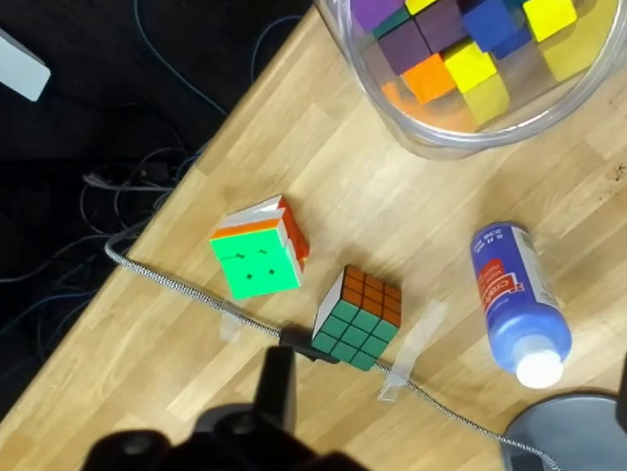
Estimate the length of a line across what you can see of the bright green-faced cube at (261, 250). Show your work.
Actual size ≈ 7.5 cm
Endpoints: (244, 208), (279, 292)
Size in pixels = √((279 − 244)² + (292 − 208)²) = 91 px
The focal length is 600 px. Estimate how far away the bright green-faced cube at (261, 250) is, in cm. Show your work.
Distance = focal length × actual size ÷ size in pixels = 600 × 7.5 ÷ 91 = 49.5 cm
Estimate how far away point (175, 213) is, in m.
0.508
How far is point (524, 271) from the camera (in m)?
0.415
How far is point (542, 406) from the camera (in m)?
0.566
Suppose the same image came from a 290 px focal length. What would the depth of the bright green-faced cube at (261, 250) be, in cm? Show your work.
Distance = focal length × actual size ÷ size in pixels = 290 × 7.5 ÷ 91 = 23.9 cm
